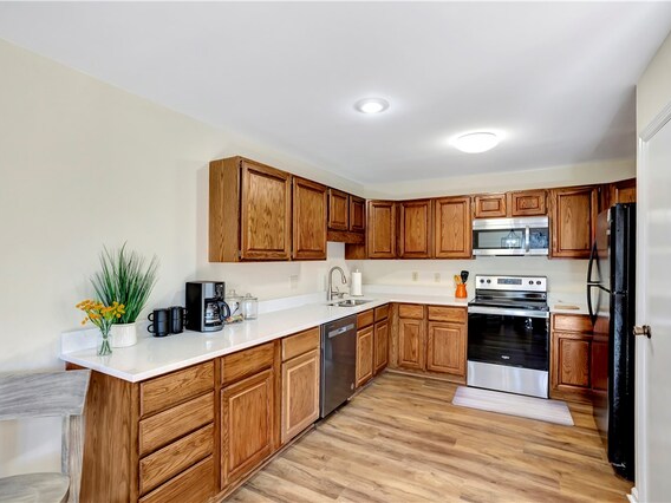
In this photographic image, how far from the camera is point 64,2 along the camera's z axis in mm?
1417

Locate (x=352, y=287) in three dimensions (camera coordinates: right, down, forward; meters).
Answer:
(0.22, 0.46, 4.44)

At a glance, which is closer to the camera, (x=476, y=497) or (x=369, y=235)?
(x=476, y=497)

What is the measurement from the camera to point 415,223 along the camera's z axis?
14.2 ft

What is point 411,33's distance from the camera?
158cm

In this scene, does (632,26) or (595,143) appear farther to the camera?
(595,143)

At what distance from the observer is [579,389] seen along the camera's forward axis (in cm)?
329

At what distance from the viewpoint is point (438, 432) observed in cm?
275

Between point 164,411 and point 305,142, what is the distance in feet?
7.70

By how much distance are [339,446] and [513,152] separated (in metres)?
3.06

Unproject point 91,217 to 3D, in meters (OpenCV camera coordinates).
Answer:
(-1.39, -0.19, 1.98)

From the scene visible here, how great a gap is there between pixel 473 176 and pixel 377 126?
6.96ft

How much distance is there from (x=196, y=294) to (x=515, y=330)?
2995 mm

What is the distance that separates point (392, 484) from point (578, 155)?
3406 mm

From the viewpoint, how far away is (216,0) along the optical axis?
1389 mm

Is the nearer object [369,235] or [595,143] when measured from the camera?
[595,143]

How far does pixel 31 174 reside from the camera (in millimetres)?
1752

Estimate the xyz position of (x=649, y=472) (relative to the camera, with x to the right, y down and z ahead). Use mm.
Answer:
(1605, 1133, 1784)

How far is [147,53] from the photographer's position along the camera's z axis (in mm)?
1771

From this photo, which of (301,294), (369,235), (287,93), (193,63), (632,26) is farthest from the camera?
(369,235)

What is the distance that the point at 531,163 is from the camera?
3790 mm

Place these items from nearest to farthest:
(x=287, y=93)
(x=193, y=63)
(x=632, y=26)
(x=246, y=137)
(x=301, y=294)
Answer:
1. (x=632, y=26)
2. (x=193, y=63)
3. (x=287, y=93)
4. (x=246, y=137)
5. (x=301, y=294)

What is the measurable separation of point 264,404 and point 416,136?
2.38m
